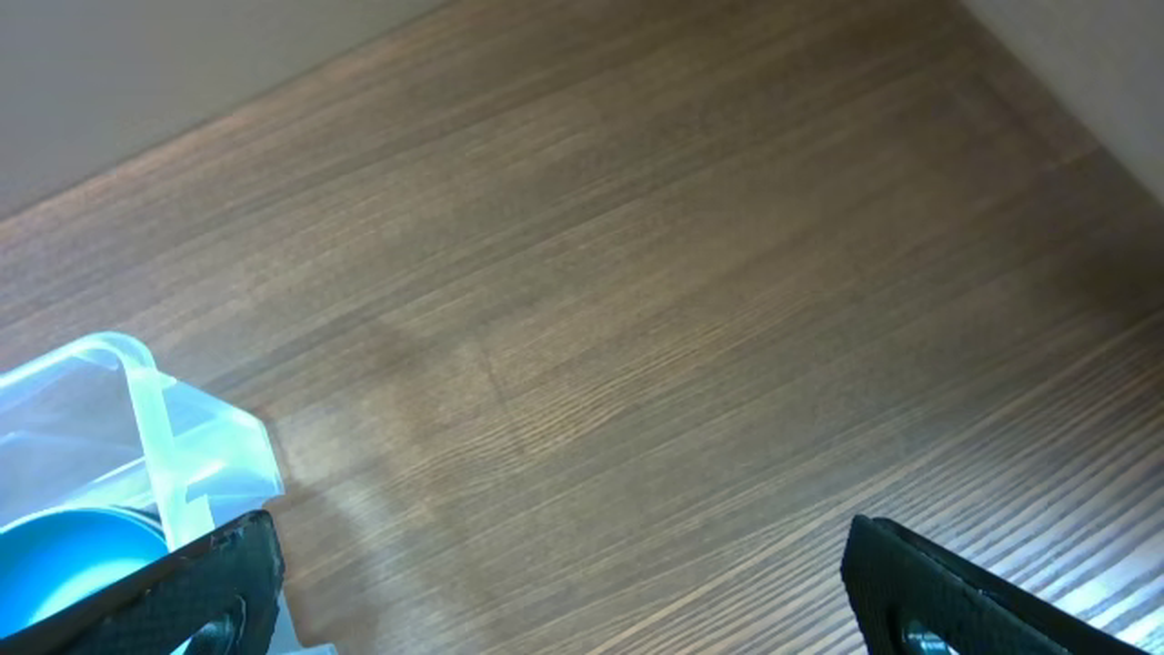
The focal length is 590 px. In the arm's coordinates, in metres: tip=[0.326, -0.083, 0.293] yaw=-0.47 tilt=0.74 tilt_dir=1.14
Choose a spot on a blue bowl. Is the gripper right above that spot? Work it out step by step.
Blue bowl: at (70, 548)
Going straight down, the gripper lands at: (593, 521)
Offset right in the picture ~ -0.316 m
Offset up in the picture ~ -0.020 m
Picture right, in the arm's axes = (cos(yaw), sin(yaw)) = (cos(-0.47), sin(-0.47)) = (0.892, -0.453)
Picture up, in the arm's axes = (-sin(yaw), cos(yaw)) = (0.453, 0.892)
Move = offset right * picture right + offset up * picture up = -0.316 * (0.892, -0.453) + (-0.020) * (0.453, 0.892) = (-0.291, 0.125) m
Target = tip + move = (0.326, -0.083) + (-0.291, 0.125) = (0.035, 0.042) m
Distance to move = sqrt((-0.291)**2 + 0.125**2) = 0.317 m
Lined up (within 0.02 m)? 0.317 >= 0.02, so no
